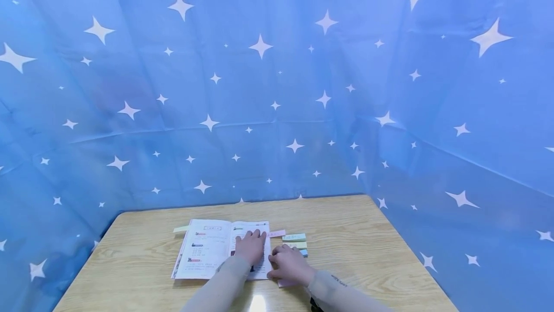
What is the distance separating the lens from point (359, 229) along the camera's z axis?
704mm

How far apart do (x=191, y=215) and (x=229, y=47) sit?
25.07 inches

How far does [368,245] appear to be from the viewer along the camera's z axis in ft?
2.143

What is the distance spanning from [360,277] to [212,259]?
422 mm

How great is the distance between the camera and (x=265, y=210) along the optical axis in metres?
0.802

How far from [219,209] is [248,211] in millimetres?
115

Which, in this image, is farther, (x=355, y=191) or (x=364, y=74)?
(x=355, y=191)

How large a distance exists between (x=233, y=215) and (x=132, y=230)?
1.116ft

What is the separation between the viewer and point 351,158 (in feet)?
2.527

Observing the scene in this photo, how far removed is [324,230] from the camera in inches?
27.61

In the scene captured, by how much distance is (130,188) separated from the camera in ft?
2.407

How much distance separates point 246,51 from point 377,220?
29.95 inches

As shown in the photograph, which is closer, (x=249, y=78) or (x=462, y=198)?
(x=462, y=198)

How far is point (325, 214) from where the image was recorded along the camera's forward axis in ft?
2.510

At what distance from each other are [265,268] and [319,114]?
1.781 feet

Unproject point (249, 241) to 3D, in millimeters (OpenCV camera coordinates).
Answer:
(-63, 277, 596)

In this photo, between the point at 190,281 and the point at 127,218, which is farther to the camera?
the point at 127,218

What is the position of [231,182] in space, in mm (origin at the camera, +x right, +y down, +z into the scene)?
(-153, 115, 781)

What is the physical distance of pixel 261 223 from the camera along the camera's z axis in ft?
2.388

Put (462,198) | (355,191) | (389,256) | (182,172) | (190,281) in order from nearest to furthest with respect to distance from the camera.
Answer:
(462,198)
(190,281)
(389,256)
(182,172)
(355,191)

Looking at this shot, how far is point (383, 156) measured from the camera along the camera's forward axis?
65.6 cm

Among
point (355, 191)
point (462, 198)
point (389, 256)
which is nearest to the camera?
point (462, 198)

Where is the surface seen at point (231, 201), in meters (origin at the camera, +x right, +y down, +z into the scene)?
(-0.160, 0.202, 0.819)
